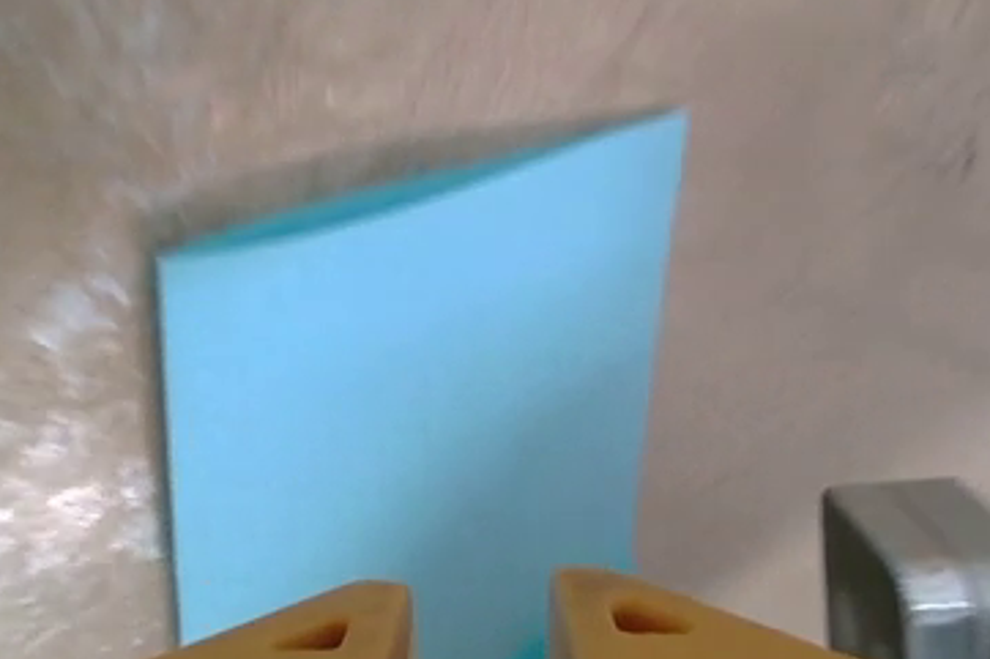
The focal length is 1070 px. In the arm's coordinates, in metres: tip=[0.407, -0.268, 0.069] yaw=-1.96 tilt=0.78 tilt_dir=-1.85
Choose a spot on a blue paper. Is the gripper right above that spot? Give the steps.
Blue paper: at (408, 365)
Going straight down, the gripper lands at: (179, 404)
Error right in the picture: about 0.036 m
Error up in the picture: about -0.008 m (as if seen from straight overhead; perspective puts the point's pixel above the landing spot)
Picture right, in the arm's axes = (cos(yaw), sin(yaw)) = (cos(-1.96), sin(-1.96)) = (-0.379, -0.925)
Picture up, in the arm's axes = (-sin(yaw), cos(yaw)) = (0.925, -0.379)
Move = error right * picture right + error up * picture up = 0.036 * (-0.379, -0.925) + (-0.008) * (0.925, -0.379) = (-0.021, -0.030) m
Target = tip + move = (0.407, -0.268) + (-0.021, -0.030) = (0.386, -0.298) m
Distance to move = sqrt((-0.021)^2 + (-0.030)^2) = 0.037 m
Lined up (within 0.02 m)? 0.037 >= 0.02, so no
